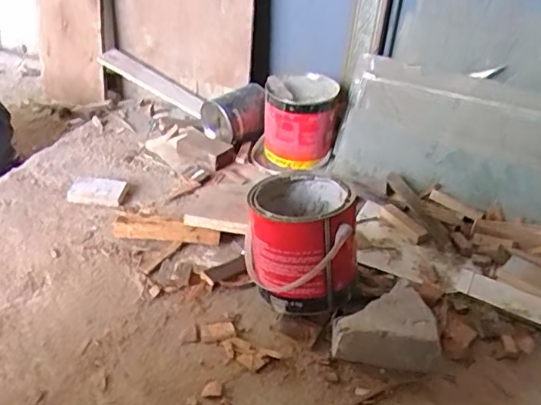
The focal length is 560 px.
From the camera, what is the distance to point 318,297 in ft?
2.59

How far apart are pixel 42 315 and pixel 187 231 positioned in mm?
255

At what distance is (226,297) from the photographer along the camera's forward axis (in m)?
0.83

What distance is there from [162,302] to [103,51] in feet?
2.46

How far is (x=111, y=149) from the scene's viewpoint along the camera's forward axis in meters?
1.20

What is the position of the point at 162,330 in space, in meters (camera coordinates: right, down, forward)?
(-0.150, 0.178, 0.772)

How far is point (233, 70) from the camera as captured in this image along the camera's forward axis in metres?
1.29

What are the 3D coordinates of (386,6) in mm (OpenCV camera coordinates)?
(225, -381, 1079)

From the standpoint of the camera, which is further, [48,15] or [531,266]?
[48,15]

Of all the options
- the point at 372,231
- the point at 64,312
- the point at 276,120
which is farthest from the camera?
the point at 276,120

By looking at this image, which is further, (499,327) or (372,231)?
(372,231)

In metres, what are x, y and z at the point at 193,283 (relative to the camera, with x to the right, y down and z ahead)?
(-0.119, 0.125, 0.857)

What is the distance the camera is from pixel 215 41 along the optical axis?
127.5 centimetres

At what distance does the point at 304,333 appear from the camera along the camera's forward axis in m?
0.79

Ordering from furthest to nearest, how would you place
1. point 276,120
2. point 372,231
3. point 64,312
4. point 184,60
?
point 184,60, point 276,120, point 372,231, point 64,312

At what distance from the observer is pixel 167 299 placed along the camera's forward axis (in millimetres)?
829

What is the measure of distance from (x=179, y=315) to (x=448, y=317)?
40.4cm

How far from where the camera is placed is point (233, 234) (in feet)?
3.01

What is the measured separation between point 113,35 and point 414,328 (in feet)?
3.29

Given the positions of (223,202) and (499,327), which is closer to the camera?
(499,327)

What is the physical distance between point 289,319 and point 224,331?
0.10 meters

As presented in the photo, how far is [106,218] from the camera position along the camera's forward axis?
96.8 cm

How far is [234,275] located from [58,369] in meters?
0.28
